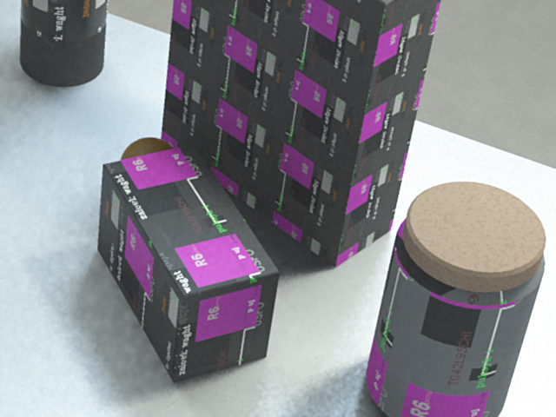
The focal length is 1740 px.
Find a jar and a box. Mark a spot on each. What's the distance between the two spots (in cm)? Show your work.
Jar: pixel (456, 302), depth ≈ 94.1 cm
Box: pixel (186, 262), depth ≈ 99.9 cm
Gap across the image ≈ 15.0 cm
Depth gap = 99.9 - 94.1 = 5.8 cm
Straight-line distance = √(gap across the image² + depth gap²) = √(15.0² + 5.8²) = 16.1 cm
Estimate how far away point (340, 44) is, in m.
1.021
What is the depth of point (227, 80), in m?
1.110
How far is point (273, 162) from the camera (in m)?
1.113
